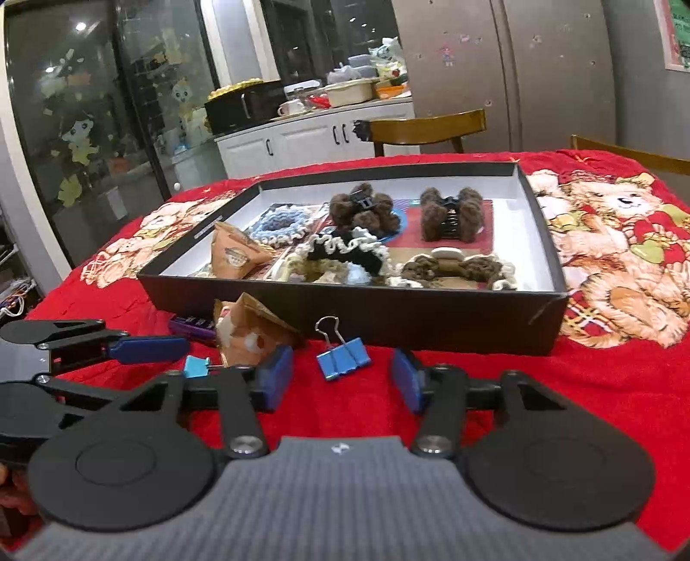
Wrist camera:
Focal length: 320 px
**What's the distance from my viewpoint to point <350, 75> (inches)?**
61.9 in

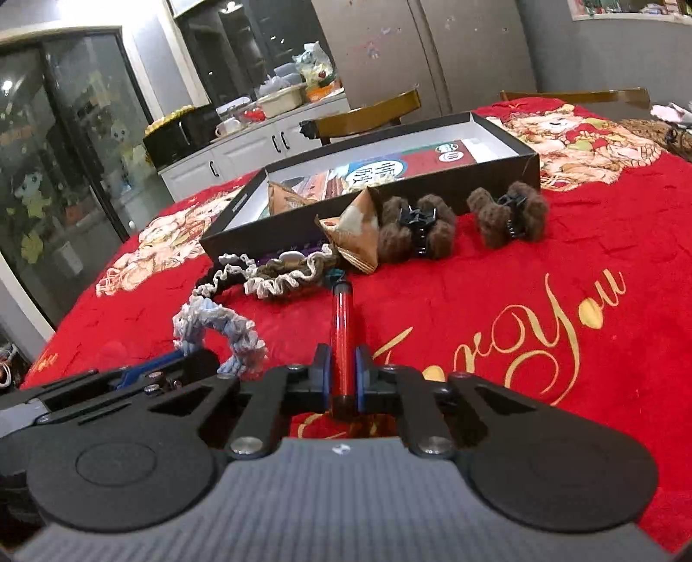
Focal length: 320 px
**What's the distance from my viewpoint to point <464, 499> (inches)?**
1.6 in

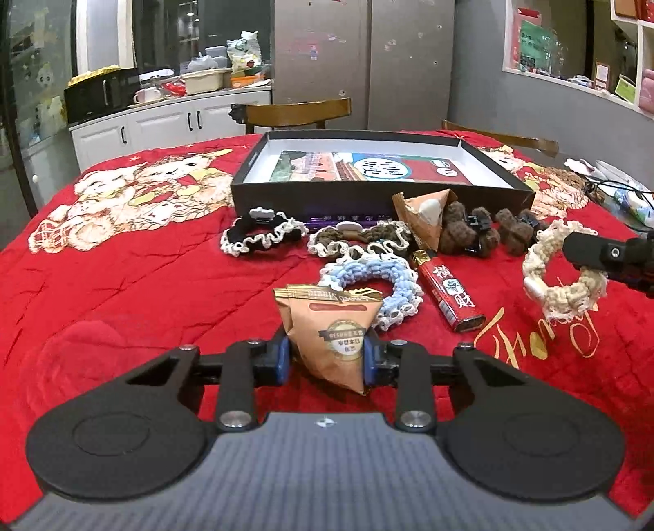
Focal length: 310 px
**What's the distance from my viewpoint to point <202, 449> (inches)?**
1.9 in

